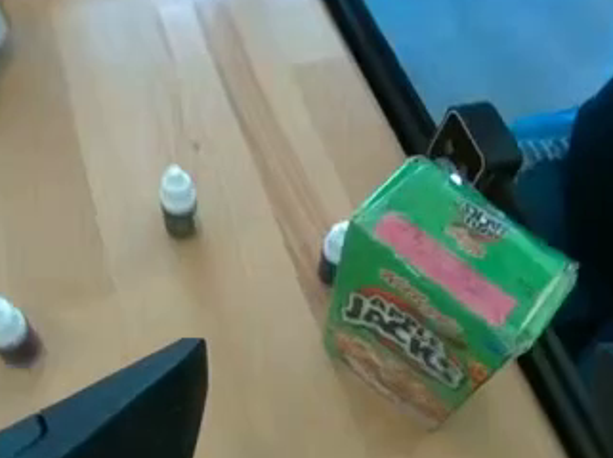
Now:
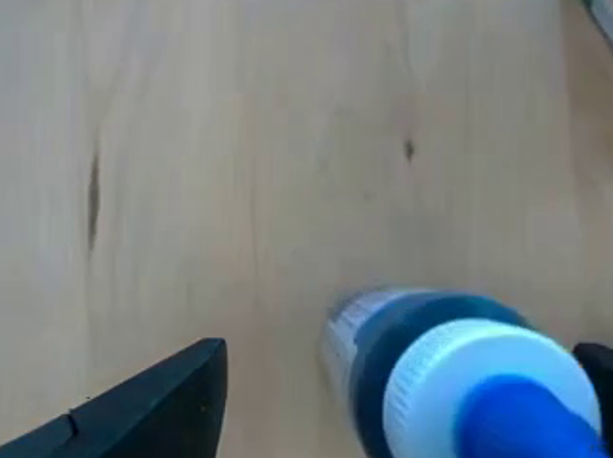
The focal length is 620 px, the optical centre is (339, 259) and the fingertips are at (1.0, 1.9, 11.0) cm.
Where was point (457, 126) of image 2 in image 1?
[291, 457]
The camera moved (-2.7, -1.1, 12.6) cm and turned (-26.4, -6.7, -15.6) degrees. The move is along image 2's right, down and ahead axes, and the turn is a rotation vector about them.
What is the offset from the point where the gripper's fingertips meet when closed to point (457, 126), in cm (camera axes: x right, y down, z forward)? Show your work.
In image 1: (291, 457)
Lens distortion: small
With the camera's turn undone = (291, 457) rotated by (26.4, 6.7, 15.6) degrees = (353, 158)
Parallax in x = 353 − 457 = -104 px
Pixels from centre = 353 − 339 = 14 px
Depth = (focal length × move right − pixels from centre × move ahead) ÷ parallax = (620 × (-2.7) − 14 × 12.6) ÷ (-104) = (-1674 − 176.4) ÷ (-104) = -1850.4 ÷ (-104) = 17.8 cm
Right of the camera = (x − centre x) × depth ÷ focal length = (457 − 339) × 17.8 ÷ 620 = 3.4 cm
Down from the camera = (y − centre y) × depth ÷ focal length = (126 − 259) × 17.8 ÷ 620 = -3.8 cm
From the fingertips = (right, down, depth) − fingertips = (3.4, -3.8, 17.8) − (1.0, 1.9, 11.0) = (2.4, -5.7, 6.8) cm
Between the fingers? no
